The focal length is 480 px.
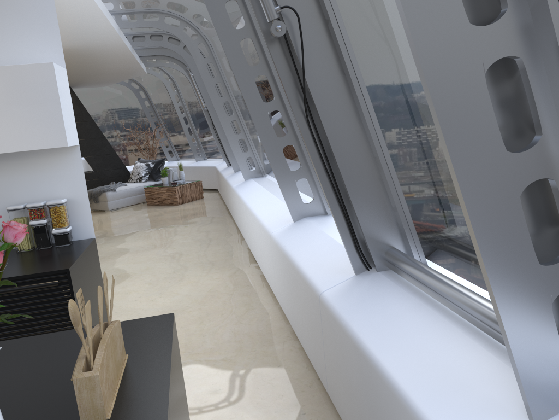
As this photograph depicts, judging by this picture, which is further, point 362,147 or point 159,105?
point 159,105

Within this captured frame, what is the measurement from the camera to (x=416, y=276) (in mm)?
2146

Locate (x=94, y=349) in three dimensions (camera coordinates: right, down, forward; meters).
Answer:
(-0.51, 0.39, 1.35)

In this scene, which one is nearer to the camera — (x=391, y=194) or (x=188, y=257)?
(x=391, y=194)

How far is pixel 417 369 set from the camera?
5.43ft

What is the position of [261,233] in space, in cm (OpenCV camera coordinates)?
(-17, 22, 458)

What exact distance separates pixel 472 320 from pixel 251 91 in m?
2.61

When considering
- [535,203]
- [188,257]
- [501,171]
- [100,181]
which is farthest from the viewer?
[100,181]

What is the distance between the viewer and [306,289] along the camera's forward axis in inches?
112

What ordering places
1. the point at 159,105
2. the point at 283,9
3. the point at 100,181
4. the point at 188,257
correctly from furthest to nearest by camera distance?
the point at 159,105 → the point at 100,181 → the point at 188,257 → the point at 283,9

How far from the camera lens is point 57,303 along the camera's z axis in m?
2.73

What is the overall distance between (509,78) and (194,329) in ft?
10.5

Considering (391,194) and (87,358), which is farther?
(391,194)

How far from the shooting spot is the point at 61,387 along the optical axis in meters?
1.39

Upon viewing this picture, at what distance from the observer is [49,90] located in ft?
9.76

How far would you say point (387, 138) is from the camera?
221 cm

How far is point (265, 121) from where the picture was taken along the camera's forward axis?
387 centimetres

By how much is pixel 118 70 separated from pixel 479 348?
9.79m

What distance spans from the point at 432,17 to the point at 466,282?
1.33m

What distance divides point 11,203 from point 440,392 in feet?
10.0

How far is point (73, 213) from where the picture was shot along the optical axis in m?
3.44

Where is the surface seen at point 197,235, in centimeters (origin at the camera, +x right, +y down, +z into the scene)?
(-122, 39, 720)

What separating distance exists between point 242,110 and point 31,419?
230 inches
